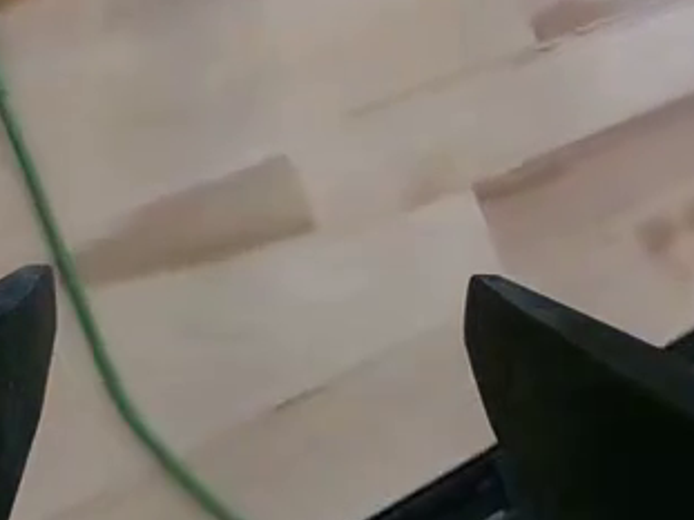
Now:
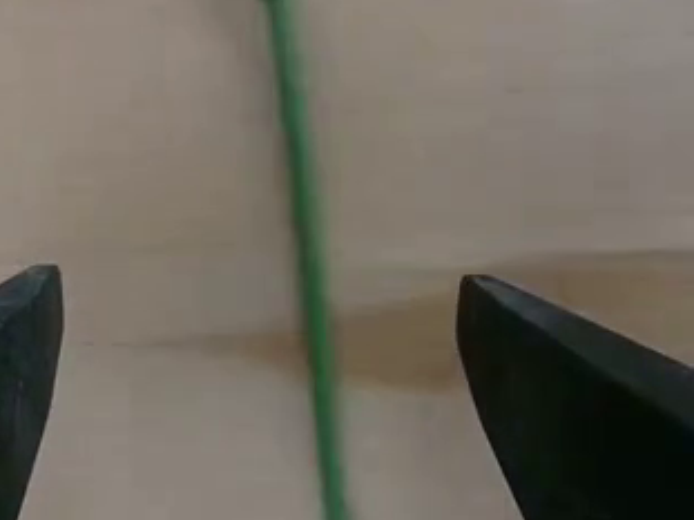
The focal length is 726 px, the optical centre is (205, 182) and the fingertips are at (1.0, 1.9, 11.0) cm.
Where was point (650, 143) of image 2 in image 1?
[188, 135]
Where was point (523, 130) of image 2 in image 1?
[135, 140]
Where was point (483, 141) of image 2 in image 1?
[119, 149]
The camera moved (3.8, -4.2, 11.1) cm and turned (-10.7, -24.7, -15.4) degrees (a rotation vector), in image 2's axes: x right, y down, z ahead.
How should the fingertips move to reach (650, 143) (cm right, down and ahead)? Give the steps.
Same point in image 1: (188, 135)
Lens distortion: small
Corrected for the turn = (188, 135) rotated by (10.7, 24.7, 15.4) degrees = (556, 27)
Disparity in y = 27 − 143 = -116 px
Pixels from centre = 27 − 182 = -155 px
Depth = (focal length × move down − pixels from centre × move ahead) ÷ disparity = (726 × (-4.2) − (-155) × 11.1) ÷ (-116) = (-3049.2 − (-1720.5)) ÷ (-116) = -1328.7 ÷ (-116) = 11.5 cm
Right of the camera = (x − centre x) × depth ÷ focal length = (650 − 205) × 11.5 ÷ 726 = 7.0 cm
Down from the camera = (y − centre y) × depth ÷ focal length = (143 − 182) × 11.5 ÷ 726 = -0.6 cm
From the fingertips = (right, down, depth) − fingertips = (7.0, -0.6, 11.5) − (1.0, 1.9, 11.0) = (6.0, -2.5, 0.5) cm
Between the fingers? no
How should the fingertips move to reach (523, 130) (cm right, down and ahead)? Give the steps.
Same point in image 1: (135, 140)
Lens distortion: small
Corrected for the turn = (135, 140) rotated by (10.7, 24.7, 15.4) degrees = (493, 20)
Disparity in y = 20 − 130 = -110 px
Pixels from centre = 20 − 182 = -162 px
Depth = (focal length × move down − pixels from centre × move ahead) ÷ disparity = (726 × (-4.2) − (-162) × 11.1) ÷ (-110) = (-3049.2 − (-1798.2)) ÷ (-110) = -1251 ÷ (-110) = 11.4 cm
Right of the camera = (x − centre x) × depth ÷ focal length = (523 − 205) × 11.4 ÷ 726 = 5.0 cm
Down from the camera = (y − centre y) × depth ÷ focal length = (130 − 182) × 11.4 ÷ 726 = -0.8 cm
From the fingertips = (right, down, depth) − fingertips = (5.0, -0.8, 11.4) − (1.0, 1.9, 11.0) = (4.0, -2.7, 0.4) cm
Between the fingers? no
